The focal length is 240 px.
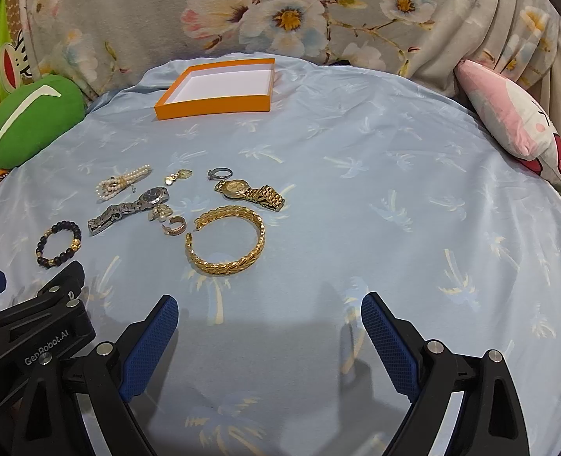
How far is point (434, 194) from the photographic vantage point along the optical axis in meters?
0.220

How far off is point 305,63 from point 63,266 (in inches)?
22.91

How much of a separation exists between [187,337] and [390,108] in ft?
1.590

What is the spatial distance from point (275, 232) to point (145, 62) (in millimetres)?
639

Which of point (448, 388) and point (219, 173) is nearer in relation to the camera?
point (448, 388)

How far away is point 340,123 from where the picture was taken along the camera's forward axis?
1.061 ft

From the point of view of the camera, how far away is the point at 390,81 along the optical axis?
1.658 feet

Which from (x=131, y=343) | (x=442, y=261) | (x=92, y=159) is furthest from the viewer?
(x=92, y=159)

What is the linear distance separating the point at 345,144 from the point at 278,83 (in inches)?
10.14

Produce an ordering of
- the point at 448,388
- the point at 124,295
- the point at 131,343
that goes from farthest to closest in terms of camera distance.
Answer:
the point at 124,295
the point at 131,343
the point at 448,388

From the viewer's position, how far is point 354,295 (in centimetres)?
14.1

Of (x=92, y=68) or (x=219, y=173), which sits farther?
(x=92, y=68)

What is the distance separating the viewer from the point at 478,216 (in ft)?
0.632

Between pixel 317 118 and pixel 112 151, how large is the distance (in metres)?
0.319

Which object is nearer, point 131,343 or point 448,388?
point 448,388

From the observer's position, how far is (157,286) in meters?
0.144

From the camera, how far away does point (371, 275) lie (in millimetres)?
151

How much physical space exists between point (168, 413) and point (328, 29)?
722 mm

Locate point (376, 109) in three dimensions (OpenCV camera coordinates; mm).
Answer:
(169, -207, 363)

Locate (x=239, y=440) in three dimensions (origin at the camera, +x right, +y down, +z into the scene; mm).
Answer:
(-19, 104, 83)

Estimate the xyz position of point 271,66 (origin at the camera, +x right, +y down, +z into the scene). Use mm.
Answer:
(-17, -367, 461)

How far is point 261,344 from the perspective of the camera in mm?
121

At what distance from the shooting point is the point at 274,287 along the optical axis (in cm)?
14.7
